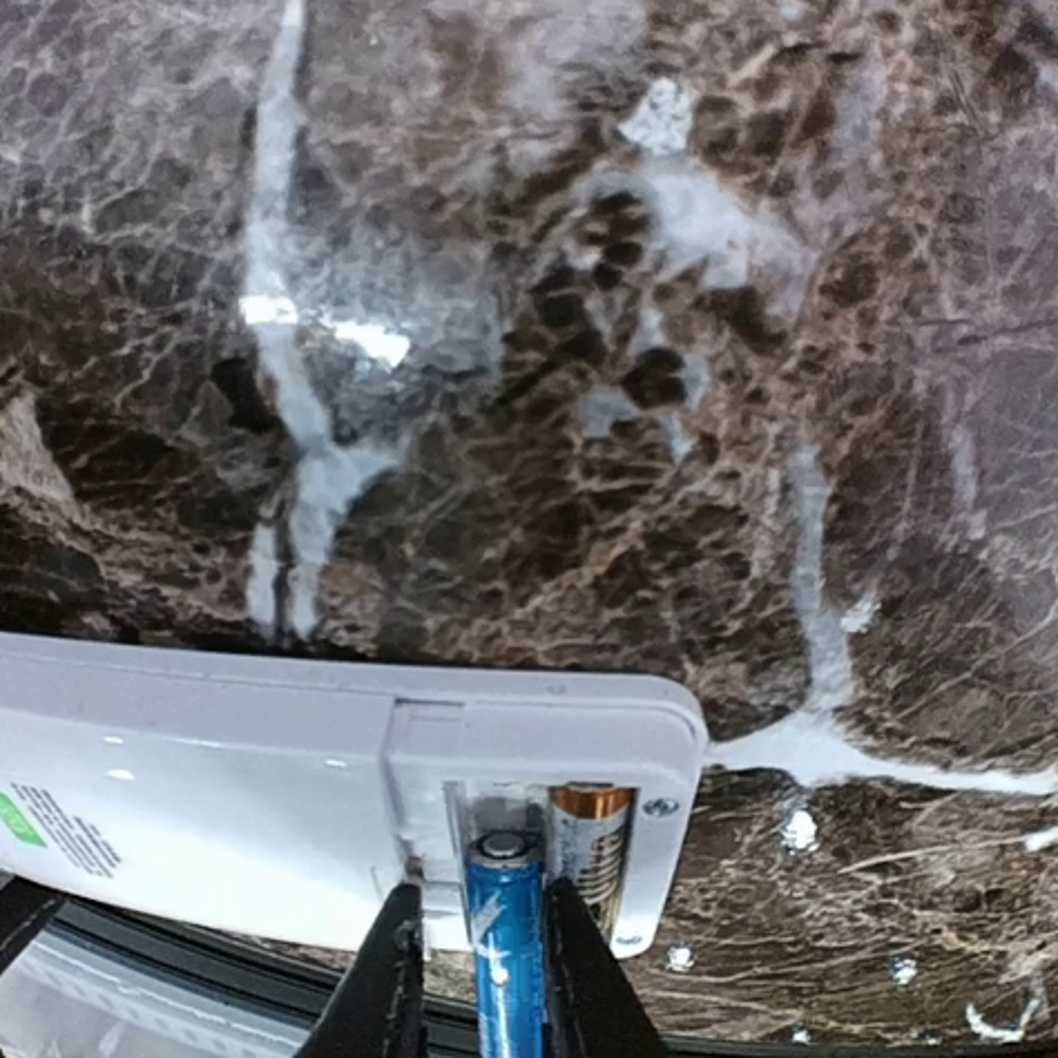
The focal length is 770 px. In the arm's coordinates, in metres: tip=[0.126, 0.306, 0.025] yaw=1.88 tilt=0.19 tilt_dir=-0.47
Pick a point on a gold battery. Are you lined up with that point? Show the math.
Gold battery: at (588, 818)
Spot straight below the gripper: (484, 911)
Gap right in the image ≈ 0.011 m
Gap up in the image ≈ 0.022 m
Image right, in the arm's axes = (cos(yaw), sin(yaw)) = (cos(1.88), sin(1.88)) = (-0.304, 0.953)
Image up, in the arm's axes = (-sin(yaw), cos(yaw)) = (-0.953, -0.304)
Move = gap right · image right + gap up · image up = 0.011 · (-0.304, 0.953) + 0.022 · (-0.953, -0.304) = (-0.024, 0.004) m
New position = tip + move = (0.126, 0.306) + (-0.024, 0.004) = (0.102, 0.310) m
Length of the move = √((-0.024)² + 0.004²) = 0.024 m
Lined up (within 0.02 m)? 0.024 ≥ 0.02, so no
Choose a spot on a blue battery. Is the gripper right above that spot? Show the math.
Blue battery: at (505, 858)
Spot straight below the gripper: (484, 911)
Gap right in the image ≈ 0.002 m
Gap up in the image ≈ 0.014 m
Image right, in the arm's axes = (cos(yaw), sin(yaw)) = (cos(1.88), sin(1.88)) = (-0.304, 0.953)
Image up, in the arm's axes = (-sin(yaw), cos(yaw)) = (-0.953, -0.304)
Move = gap right · image right + gap up · image up = 0.002 · (-0.304, 0.953) + 0.014 · (-0.953, -0.304) = (-0.014, -0.002) m
New position = tip + move = (0.126, 0.306) + (-0.014, -0.002) = (0.112, 0.304) m
Length of the move = √((-0.014)² + (-0.002)²) = 0.014 m
Lined up (within 0.02 m)? 0.014 < 0.02, so yes
